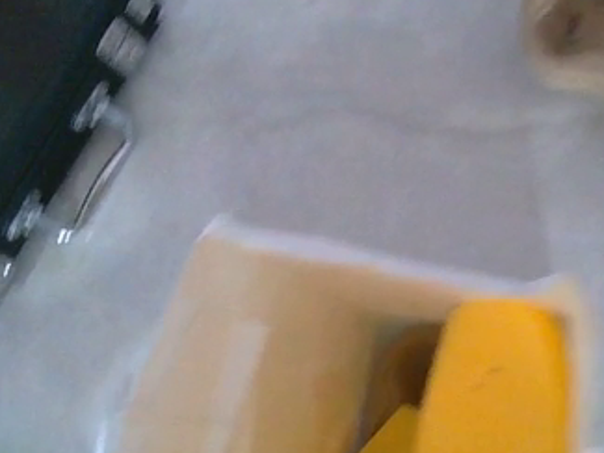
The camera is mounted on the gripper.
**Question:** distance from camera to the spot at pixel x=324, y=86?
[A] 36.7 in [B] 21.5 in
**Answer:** [B]

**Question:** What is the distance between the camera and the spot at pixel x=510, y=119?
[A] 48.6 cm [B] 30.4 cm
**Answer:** [A]

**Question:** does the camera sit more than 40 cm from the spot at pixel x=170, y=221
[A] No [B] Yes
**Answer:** [B]

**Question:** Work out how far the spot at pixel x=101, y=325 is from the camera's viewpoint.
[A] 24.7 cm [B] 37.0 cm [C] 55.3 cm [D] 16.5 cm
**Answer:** [C]

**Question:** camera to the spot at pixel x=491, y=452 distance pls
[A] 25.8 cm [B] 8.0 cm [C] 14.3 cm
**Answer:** [A]

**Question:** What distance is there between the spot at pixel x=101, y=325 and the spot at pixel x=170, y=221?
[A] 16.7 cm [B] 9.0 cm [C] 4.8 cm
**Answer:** [B]

